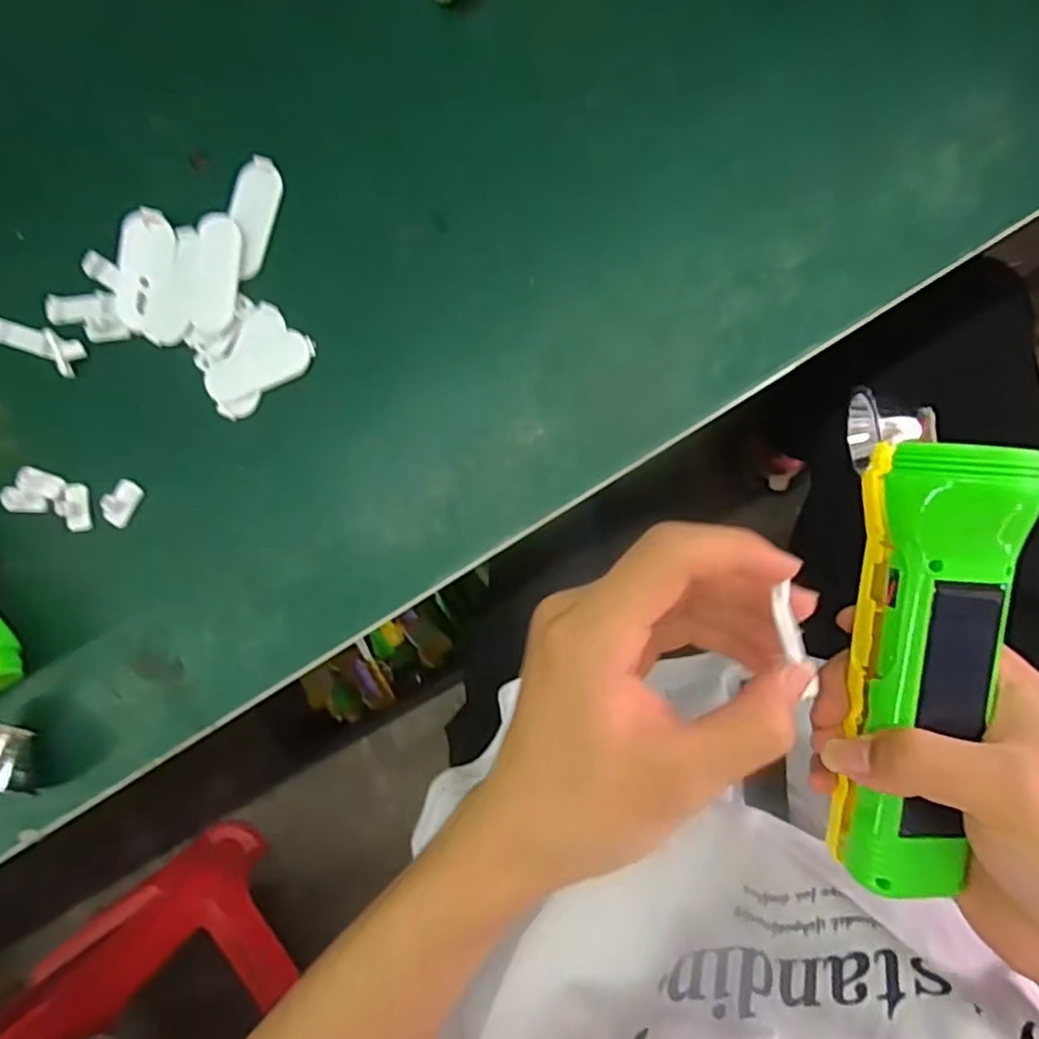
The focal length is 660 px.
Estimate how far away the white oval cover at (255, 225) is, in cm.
28.3
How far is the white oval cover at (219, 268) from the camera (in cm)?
28.3
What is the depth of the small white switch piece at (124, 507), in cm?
29.3
